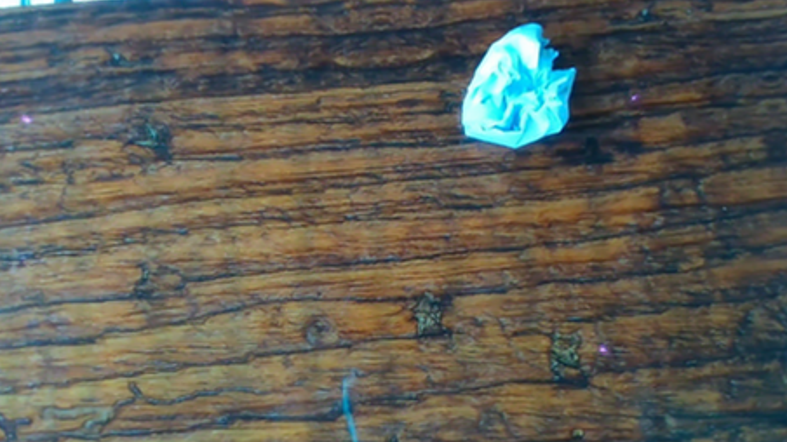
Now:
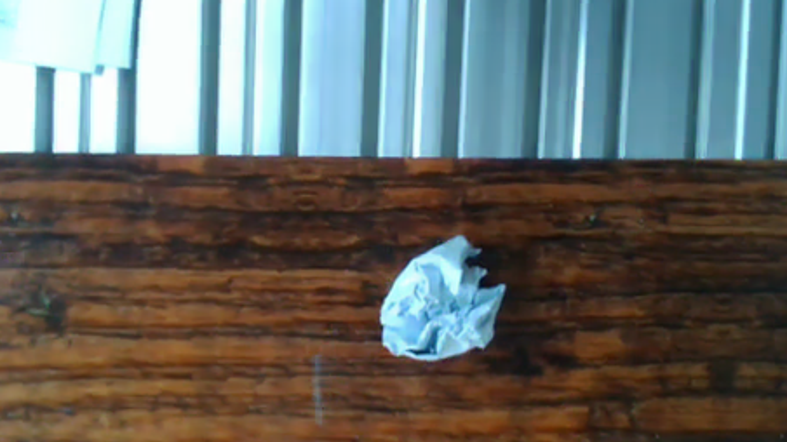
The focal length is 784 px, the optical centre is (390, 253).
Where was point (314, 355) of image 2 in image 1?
[401, 163]
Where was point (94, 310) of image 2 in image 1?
[198, 137]
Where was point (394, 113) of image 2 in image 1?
out of view
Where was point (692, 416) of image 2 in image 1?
[753, 187]
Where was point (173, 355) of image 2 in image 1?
[272, 173]
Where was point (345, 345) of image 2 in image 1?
[429, 151]
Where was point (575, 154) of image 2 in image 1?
out of view
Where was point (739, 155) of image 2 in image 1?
out of view
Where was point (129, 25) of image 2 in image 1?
out of view
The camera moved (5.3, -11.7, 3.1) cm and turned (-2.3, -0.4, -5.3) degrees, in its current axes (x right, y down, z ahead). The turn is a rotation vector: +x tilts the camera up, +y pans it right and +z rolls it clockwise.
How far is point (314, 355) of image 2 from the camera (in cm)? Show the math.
Same point in image 1: (401, 163)
Lens distortion: small
Without the rotation = (401, 163) rotated by (2.3, 0.4, 5.3) degrees = (416, 133)
Disparity in y = 133 - 355 = -222 px
Pixels from centre = 133 - 253 = -120 px
Depth = (focal length × move down - pixels from centre × move ahead) / disparity = (784 × (-11.7) - (-120) × 3.1) / (-222) = (-9172.8 - (-372)) / (-222) = -8800.8 / (-222) = 39.6 cm
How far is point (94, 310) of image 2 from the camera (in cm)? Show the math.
Same point in image 1: (198, 137)
Lens distortion: small
Without the rotation = (198, 137) rotated by (2.3, 0.4, 5.3) degrees = (215, 88)
Disparity in y = 88 - 310 = -222 px
Pixels from centre = 88 - 253 = -165 px
Depth = (focal length × move down - pixels from centre × move ahead) / disparity = (784 × (-11.7) - (-165) × 3.1) / (-222) = (-9172.8 - (-511.5)) / (-222) = -8661.3 / (-222) = 39.0 cm
